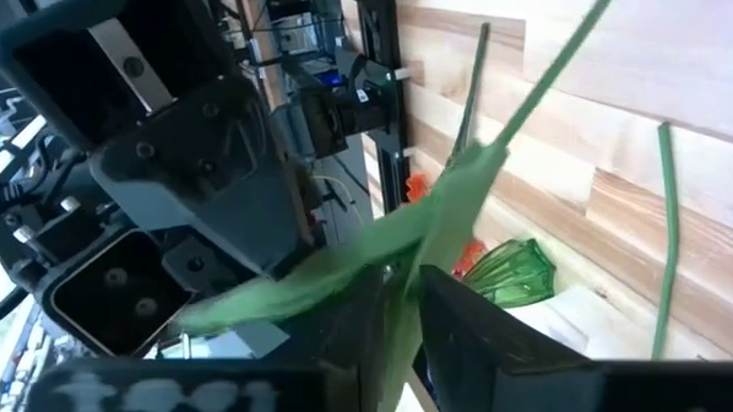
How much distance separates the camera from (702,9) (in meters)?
0.192

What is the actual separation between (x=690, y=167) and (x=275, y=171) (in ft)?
0.770

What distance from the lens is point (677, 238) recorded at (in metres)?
0.238

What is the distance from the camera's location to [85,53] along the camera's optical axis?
4.66 inches

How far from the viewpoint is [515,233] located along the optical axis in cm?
39.5

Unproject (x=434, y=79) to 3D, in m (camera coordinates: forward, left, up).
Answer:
(0.442, -0.075, 0.141)

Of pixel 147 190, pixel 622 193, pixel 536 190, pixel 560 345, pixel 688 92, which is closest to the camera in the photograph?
pixel 560 345

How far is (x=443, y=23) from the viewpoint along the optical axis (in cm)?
39.4

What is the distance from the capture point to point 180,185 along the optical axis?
0.374 feet

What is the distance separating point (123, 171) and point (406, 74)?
41.9 centimetres

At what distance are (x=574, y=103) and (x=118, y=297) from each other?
0.296 metres

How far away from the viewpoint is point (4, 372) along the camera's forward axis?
290.3 centimetres

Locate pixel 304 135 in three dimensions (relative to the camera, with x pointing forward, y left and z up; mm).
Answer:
(486, 75, 86)

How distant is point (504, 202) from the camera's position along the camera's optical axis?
396 mm

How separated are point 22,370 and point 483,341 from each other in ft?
13.589

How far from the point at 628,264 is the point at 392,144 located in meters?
0.337

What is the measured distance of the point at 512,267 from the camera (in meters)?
0.363

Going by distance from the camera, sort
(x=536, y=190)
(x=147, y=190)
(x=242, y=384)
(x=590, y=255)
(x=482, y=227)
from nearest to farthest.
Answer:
(x=242, y=384)
(x=147, y=190)
(x=590, y=255)
(x=536, y=190)
(x=482, y=227)

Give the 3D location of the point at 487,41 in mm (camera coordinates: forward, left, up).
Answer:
(341, -103, 141)

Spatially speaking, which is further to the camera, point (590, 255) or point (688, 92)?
point (590, 255)

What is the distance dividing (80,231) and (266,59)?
5.121ft

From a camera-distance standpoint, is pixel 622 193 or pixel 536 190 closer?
pixel 622 193

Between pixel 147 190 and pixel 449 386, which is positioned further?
pixel 147 190
